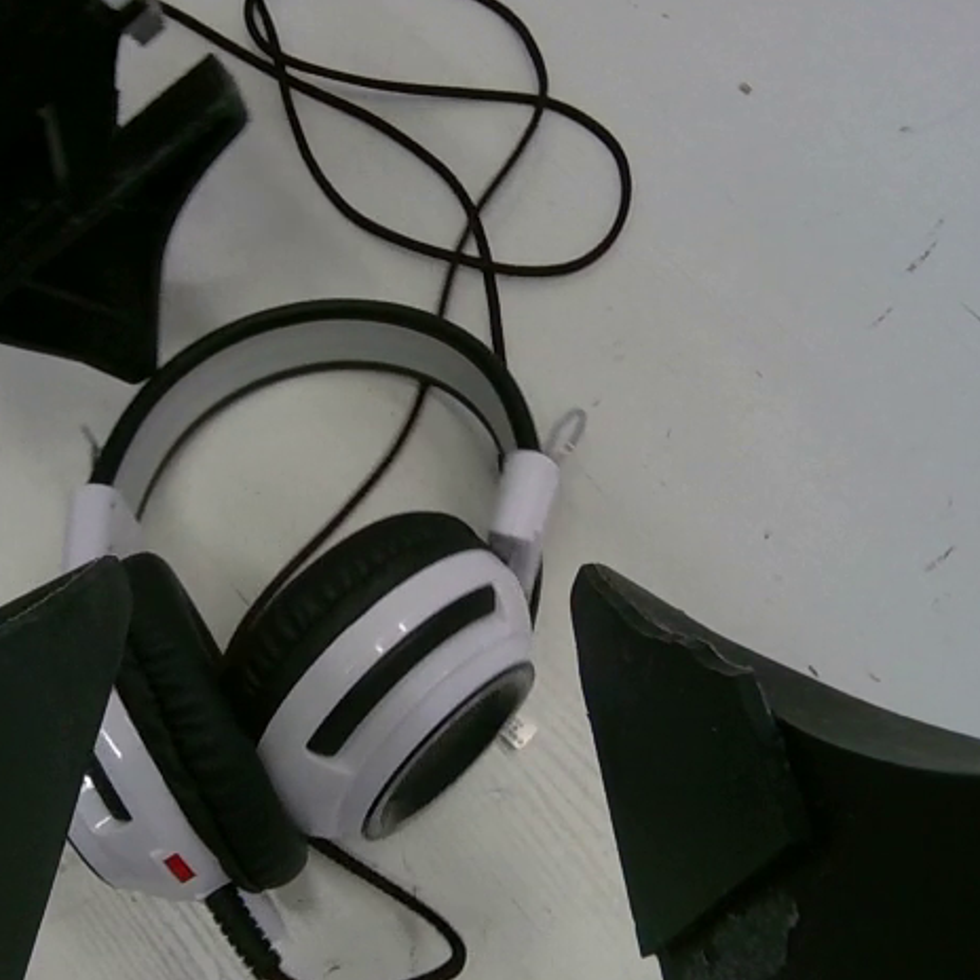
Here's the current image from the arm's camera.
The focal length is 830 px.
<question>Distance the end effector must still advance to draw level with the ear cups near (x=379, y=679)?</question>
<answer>11 mm</answer>
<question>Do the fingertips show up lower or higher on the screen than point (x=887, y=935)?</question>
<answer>higher</answer>
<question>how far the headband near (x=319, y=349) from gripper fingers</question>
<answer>185 mm</answer>
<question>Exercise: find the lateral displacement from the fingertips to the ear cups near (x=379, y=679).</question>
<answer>right: 5 mm</answer>
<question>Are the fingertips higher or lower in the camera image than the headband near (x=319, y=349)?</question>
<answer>lower</answer>
